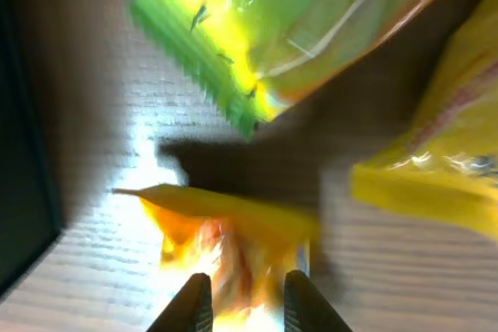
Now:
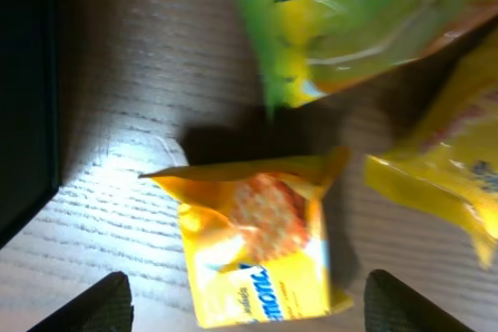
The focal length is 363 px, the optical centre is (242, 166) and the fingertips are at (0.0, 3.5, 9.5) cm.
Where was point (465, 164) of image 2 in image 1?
[464, 161]
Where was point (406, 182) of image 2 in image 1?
[403, 187]
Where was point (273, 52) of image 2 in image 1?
[222, 71]
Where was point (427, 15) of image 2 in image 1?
out of view
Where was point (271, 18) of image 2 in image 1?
[200, 39]
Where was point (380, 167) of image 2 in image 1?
[368, 176]
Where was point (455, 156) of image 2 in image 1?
[450, 153]
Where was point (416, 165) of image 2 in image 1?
[408, 169]
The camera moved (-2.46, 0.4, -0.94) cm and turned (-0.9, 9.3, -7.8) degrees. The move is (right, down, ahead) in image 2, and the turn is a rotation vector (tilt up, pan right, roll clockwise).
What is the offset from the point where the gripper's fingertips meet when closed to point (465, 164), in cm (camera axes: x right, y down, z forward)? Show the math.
Match in image 1: (464, 161)
Lens distortion: small
Corrected for the turn = (464, 161) rotated by (0.9, -9.3, 7.8) degrees = (389, 180)
Disparity in x = 389 - 465 = -76 px
Pixels from centre = 389 - 242 = 147 px
Depth = (focal length * move right - pixels from centre * move ahead) / disparity = (363 * (-2.46) - 147 * (-0.94)) / (-76) = (-892.98 - (-138.18)) / (-76) = -754.8 / (-76) = 9.9 cm
Right of the camera = (x - centre x) * depth / focal length = (465 - 242) * 9.9 / 363 = 6.1 cm
Down from the camera = (y - centre y) * depth / focal length = (164 - 166) * 9.9 / 363 = -0.1 cm
Offset = (right, down, depth) - fingertips = (6.1, -0.1, 9.9) - (0.0, 3.5, 9.5) = (6.1, -3.6, 0.4) cm
Between the fingers? no
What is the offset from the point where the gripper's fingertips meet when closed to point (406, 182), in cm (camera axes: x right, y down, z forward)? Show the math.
Match in image 1: (403, 187)
Lens distortion: small
Corrected for the turn = (403, 187) rotated by (0.9, -9.3, 7.8) degrees = (333, 197)
Disparity in x = 333 - 406 = -73 px
Pixels from centre = 333 - 242 = 91 px
Depth = (focal length * move right - pixels from centre * move ahead) / disparity = (363 * (-2.46) - 91 * (-0.94)) / (-73) = (-892.98 - (-85.54)) / (-73) = -807.44 / (-73) = 11.1 cm
Right of the camera = (x - centre x) * depth / focal length = (406 - 242) * 11.1 / 363 = 5.0 cm
Down from the camera = (y - centre y) * depth / focal length = (182 - 166) * 11.1 / 363 = 0.5 cm
Offset = (right, down, depth) - fingertips = (5.0, 0.5, 11.1) - (0.0, 3.5, 9.5) = (5.0, -3.0, 1.6) cm
Between the fingers? no
